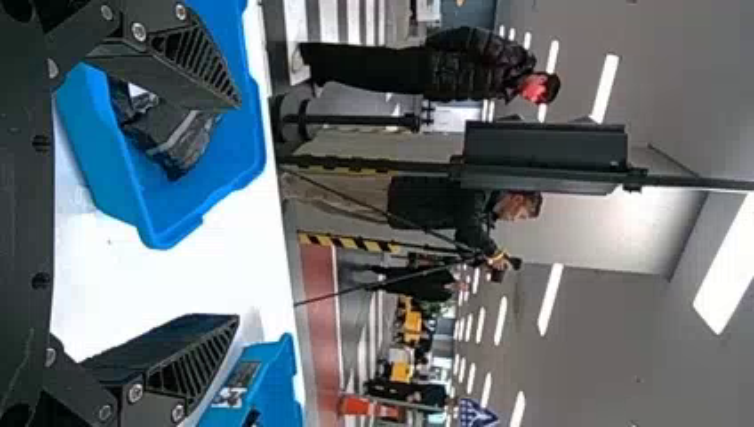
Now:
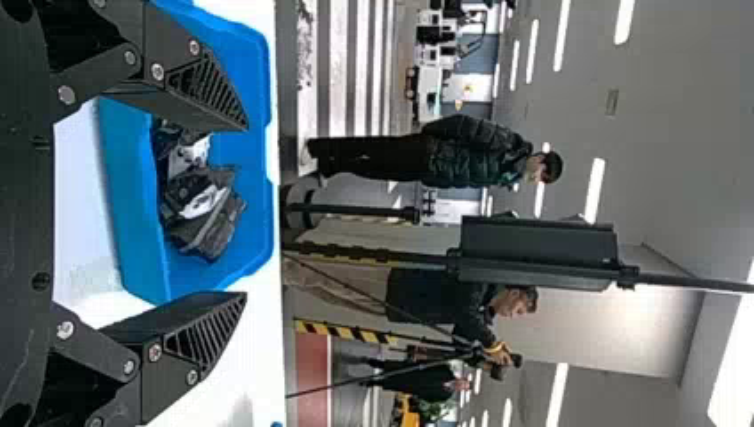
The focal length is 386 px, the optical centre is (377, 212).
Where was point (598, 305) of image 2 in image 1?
[598, 208]
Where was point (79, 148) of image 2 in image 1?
out of view
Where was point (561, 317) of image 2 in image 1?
[561, 221]
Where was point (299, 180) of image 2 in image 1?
[292, 89]
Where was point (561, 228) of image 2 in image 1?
[569, 131]
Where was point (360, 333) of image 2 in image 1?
[363, 243]
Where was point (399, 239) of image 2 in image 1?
[399, 148]
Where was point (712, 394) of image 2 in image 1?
[699, 289]
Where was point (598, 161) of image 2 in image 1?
[611, 57]
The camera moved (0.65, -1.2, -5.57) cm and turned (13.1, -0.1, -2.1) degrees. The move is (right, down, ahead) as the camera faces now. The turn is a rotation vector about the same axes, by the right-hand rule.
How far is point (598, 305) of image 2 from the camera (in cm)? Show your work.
Same point in image 1: (598, 208)
Lens distortion: small
Corrected for the turn = (598, 208) rotated by (-13.1, 0.1, 2.1) degrees = (603, 306)
Disparity in x = 603 − 598 = 5 px, too small to triangulate
Estimated depth ≈ 254.1 cm
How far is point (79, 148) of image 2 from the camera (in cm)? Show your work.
Same point in image 1: out of view, so can't triangulate
Estimated depth ≈ 34.7 cm
